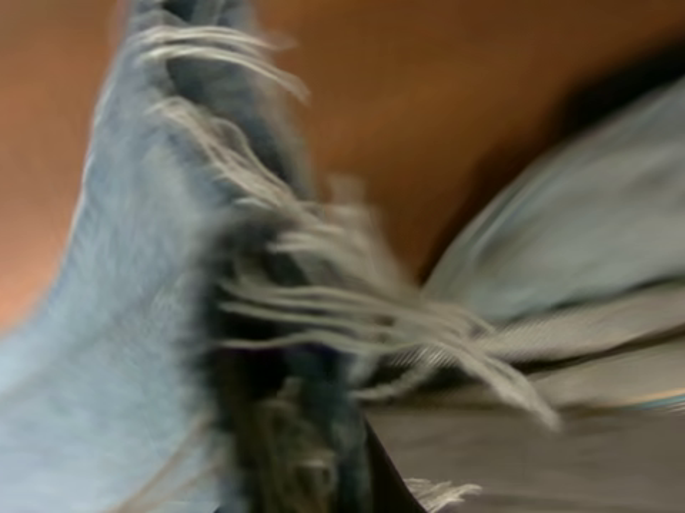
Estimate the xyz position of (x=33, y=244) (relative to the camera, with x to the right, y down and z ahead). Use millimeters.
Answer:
(-214, -8, 308)

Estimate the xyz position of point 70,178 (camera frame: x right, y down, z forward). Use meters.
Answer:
(-0.185, -0.053, 0.304)

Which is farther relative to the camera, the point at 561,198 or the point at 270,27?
the point at 270,27

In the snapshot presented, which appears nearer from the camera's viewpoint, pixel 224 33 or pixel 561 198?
pixel 561 198

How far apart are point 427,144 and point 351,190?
4.8 cm

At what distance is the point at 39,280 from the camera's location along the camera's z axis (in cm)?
30.5

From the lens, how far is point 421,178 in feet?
0.83

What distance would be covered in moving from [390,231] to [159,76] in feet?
0.60

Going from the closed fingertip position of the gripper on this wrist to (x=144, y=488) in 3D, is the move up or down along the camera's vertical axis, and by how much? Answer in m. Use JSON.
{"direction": "down", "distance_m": 0.116}

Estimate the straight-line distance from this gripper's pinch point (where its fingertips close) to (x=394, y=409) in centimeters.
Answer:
14.9

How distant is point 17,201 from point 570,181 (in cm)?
34.7

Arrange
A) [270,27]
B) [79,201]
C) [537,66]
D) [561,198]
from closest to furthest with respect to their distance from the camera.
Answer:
[561,198]
[537,66]
[270,27]
[79,201]

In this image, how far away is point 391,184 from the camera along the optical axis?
0.26m

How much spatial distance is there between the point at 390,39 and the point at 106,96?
0.19 metres

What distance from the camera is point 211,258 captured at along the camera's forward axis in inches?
11.53

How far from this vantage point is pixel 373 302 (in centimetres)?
25.0

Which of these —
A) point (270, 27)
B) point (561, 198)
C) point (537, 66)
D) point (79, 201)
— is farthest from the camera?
point (79, 201)

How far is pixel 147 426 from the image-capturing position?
0.973 ft

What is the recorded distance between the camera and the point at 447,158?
0.821 ft

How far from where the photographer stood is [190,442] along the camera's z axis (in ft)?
0.94

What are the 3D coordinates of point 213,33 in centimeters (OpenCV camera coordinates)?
(-8.1, -14.0, 28.4)

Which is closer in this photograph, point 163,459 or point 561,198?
point 561,198

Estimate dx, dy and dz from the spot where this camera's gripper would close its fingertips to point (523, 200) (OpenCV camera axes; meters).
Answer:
(0.091, -0.061, 0.130)

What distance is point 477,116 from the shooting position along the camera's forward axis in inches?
9.75

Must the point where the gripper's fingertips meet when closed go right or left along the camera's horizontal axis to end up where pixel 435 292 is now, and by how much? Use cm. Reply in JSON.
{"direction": "right", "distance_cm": 5.2}

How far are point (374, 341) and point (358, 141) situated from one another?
0.364 ft
